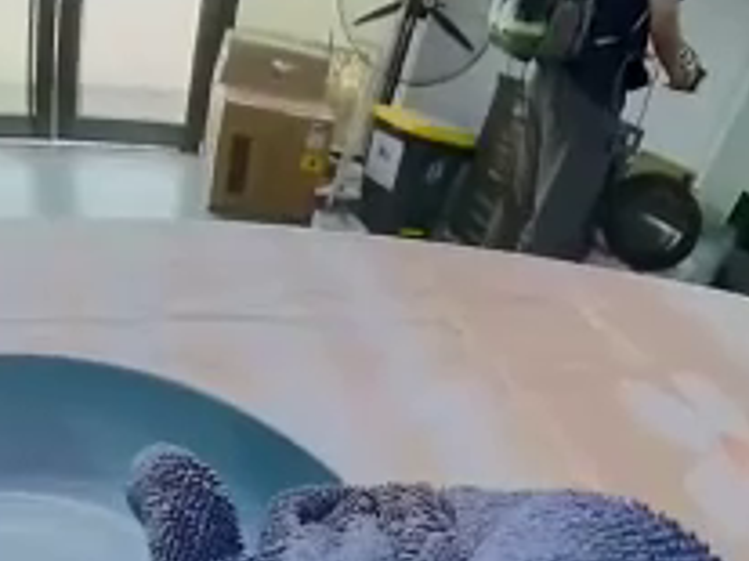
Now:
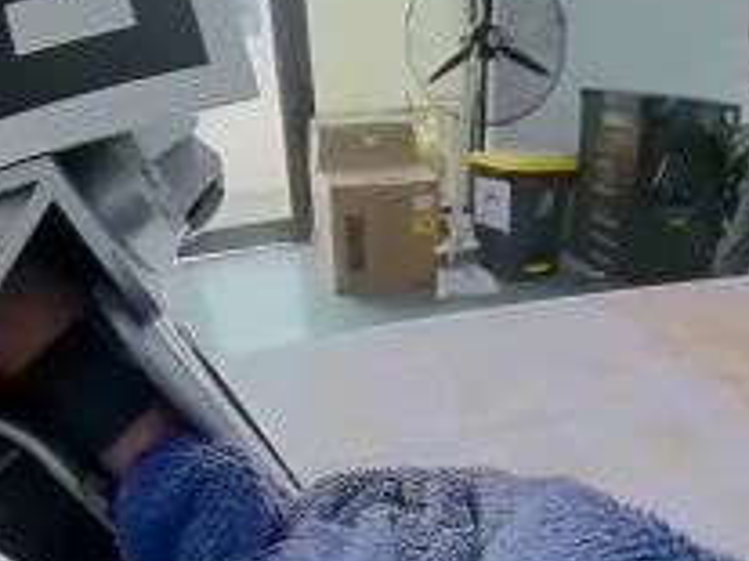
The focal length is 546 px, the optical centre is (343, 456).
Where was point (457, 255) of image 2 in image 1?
[337, 200]
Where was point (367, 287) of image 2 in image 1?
[240, 210]
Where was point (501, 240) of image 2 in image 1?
[382, 197]
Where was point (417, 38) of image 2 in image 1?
out of view
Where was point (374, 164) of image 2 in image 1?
[277, 90]
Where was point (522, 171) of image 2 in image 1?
[419, 135]
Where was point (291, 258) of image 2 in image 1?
[174, 165]
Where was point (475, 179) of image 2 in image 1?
[374, 131]
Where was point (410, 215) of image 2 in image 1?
[300, 149]
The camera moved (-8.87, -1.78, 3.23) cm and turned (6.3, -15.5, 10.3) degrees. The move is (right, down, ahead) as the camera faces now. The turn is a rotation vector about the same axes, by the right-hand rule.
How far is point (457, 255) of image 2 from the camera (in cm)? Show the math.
Same point in image 1: (337, 200)
Lens distortion: too large to triangulate
Estimated depth ≈ 239.2 cm
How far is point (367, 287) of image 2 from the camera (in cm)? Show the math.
Same point in image 1: (240, 210)
Lens distortion: too large to triangulate
Estimated depth ≈ 241.6 cm
